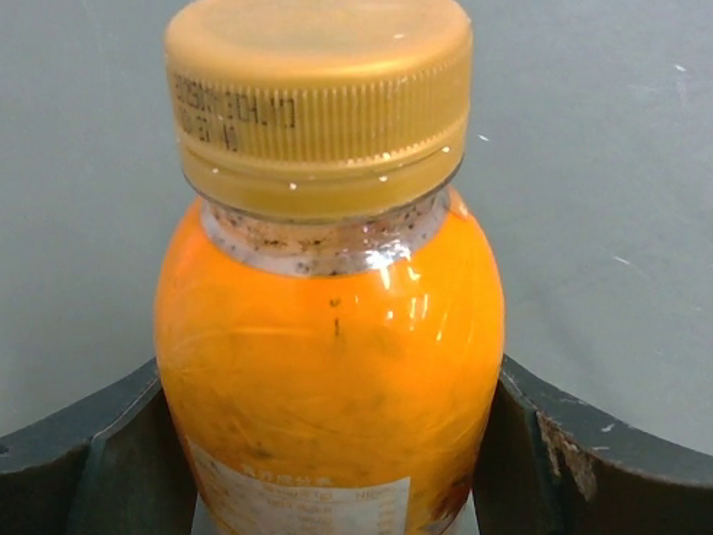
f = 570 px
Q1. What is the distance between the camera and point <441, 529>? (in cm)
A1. About 10.4 cm from the camera.

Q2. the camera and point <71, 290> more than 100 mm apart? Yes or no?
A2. yes

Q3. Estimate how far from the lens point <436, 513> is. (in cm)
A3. Roughly 9.6 cm.

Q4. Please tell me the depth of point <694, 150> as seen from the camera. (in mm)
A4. It's about 233 mm away.

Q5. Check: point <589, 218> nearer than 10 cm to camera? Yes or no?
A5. no

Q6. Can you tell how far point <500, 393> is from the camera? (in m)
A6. Roughly 0.108 m from the viewpoint.

